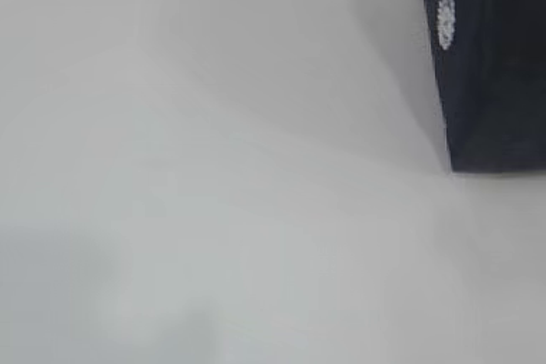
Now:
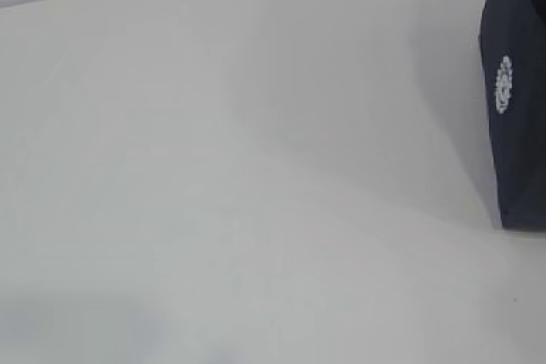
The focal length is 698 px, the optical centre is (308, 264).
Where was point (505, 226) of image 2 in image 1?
[455, 169]
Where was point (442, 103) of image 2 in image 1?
[384, 40]
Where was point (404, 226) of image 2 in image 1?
[352, 175]
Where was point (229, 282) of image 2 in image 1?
[174, 247]
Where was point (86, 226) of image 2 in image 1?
[13, 197]
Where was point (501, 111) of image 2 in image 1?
[445, 47]
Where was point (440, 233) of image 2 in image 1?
[389, 181]
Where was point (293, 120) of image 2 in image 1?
[229, 67]
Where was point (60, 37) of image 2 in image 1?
out of view
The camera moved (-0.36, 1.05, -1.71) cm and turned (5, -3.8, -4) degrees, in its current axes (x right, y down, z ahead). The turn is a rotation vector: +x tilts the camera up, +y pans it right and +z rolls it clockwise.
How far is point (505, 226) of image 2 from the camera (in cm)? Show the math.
Match in image 1: (455, 169)
Lens distortion: small
With the camera's turn undone = (455, 169) rotated by (-5, 3.8, 4) degrees = (507, 242)
Disparity in y = 242 - 226 = 16 px
Pixels from centre = 242 - 264 = -22 px
Depth = (focal length × move down - pixels from centre × move ahead) / disparity = (698 × 1.05 - (-22) × (-1.71)) / 16 = (732.9 - 37.62) / 16 = 695.28 / 16 = 43.5 cm
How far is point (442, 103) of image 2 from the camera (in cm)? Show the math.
Match in image 1: (384, 40)
Lens distortion: small
With the camera's turn undone = (384, 40) rotated by (-5, 3.8, 4) degrees = (442, 111)
Disparity in y = 111 - 103 = 8 px, too small to triangulate
Depth ≈ 52.0 cm
